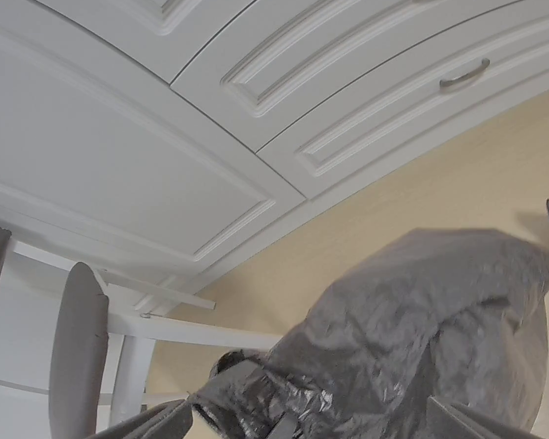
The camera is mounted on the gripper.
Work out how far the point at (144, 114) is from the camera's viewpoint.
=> about 37.2 cm
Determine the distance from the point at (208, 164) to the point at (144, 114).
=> about 14.2 cm
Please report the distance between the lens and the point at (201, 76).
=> about 34.7 cm
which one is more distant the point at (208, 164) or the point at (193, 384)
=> the point at (193, 384)
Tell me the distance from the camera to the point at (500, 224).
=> about 36.9 cm
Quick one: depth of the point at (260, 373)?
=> about 17.0 cm
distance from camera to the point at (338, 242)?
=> about 58.6 cm
